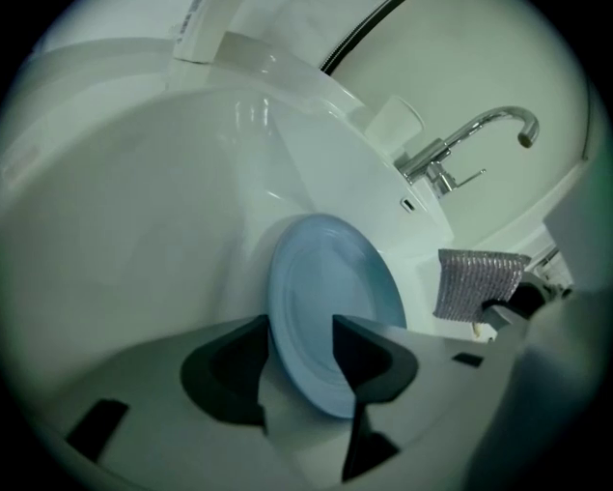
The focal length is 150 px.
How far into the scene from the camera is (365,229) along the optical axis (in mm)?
274

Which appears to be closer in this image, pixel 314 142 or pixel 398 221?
pixel 314 142

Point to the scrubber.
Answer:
(476,284)

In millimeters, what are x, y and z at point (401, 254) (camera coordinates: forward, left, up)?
(356, -257, -25)

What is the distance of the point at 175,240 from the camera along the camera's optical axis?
9.7cm

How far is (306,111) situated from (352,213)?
16.7 cm

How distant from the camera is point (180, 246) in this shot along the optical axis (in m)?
0.098

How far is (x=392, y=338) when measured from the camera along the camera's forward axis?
0.064 meters

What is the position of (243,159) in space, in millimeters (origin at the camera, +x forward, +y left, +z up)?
(140, 69, 94)

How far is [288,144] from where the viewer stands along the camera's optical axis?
0.152 metres

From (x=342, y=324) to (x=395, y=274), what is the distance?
0.966 feet

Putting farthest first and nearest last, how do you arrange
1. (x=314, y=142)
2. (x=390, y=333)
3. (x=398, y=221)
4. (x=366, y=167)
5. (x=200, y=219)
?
(x=398, y=221) > (x=366, y=167) > (x=314, y=142) > (x=200, y=219) > (x=390, y=333)

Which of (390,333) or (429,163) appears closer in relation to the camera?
(390,333)

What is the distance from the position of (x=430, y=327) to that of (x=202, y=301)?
0.521m

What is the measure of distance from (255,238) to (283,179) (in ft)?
0.297

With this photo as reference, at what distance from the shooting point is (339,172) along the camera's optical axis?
188 mm

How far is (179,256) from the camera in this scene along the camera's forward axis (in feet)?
0.313

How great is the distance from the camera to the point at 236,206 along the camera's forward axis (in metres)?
0.144
